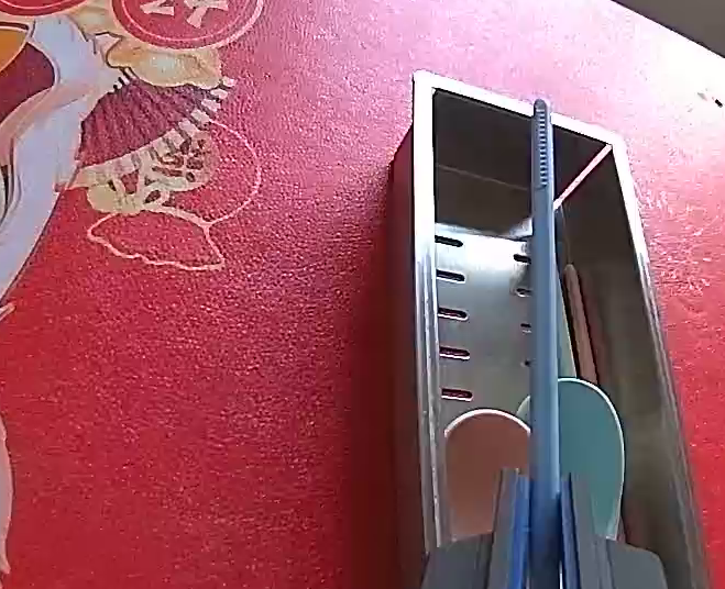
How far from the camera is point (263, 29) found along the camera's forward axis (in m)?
0.294

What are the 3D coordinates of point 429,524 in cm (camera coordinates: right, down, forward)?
(1.6, 5.9, 16.7)

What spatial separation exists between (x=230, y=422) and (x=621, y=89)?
29.7cm

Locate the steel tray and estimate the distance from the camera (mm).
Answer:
[414,289], 201 mm

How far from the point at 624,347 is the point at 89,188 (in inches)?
8.04

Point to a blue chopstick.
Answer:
(542, 289)

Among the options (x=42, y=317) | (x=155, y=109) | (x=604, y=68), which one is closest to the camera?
(x=42, y=317)

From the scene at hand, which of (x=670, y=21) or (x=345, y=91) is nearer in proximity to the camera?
(x=345, y=91)

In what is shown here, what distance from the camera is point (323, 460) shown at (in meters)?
0.209

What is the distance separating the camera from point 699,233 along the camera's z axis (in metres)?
0.326

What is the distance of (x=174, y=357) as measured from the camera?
0.691 ft

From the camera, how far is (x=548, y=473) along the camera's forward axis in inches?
4.74

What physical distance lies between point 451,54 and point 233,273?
0.173 metres

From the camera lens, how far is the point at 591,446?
0.206 meters

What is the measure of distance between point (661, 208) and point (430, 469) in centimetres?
22.4

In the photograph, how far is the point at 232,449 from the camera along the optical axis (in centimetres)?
20.2

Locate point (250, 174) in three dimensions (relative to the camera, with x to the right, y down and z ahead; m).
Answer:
(-0.044, -0.045, 0.254)

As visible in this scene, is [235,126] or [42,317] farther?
[235,126]

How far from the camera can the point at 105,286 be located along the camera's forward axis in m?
0.215
